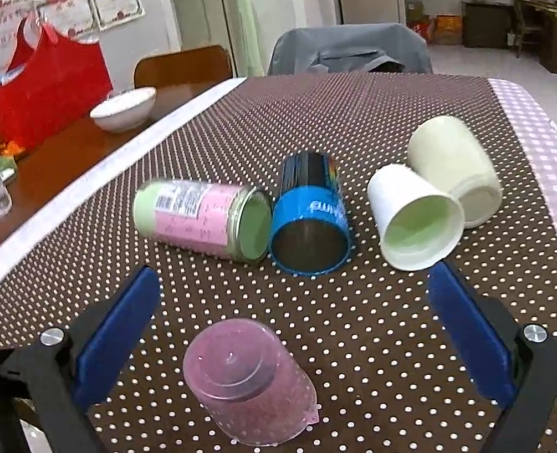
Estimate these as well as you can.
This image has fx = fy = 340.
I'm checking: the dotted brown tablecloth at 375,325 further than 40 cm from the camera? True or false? False.
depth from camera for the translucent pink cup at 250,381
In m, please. About 0.158 m.
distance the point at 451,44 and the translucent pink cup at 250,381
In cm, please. About 491.0 cm.
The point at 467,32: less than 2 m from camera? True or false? False.
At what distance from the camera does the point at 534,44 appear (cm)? About 290.7 cm.
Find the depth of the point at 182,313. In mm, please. About 281 mm.
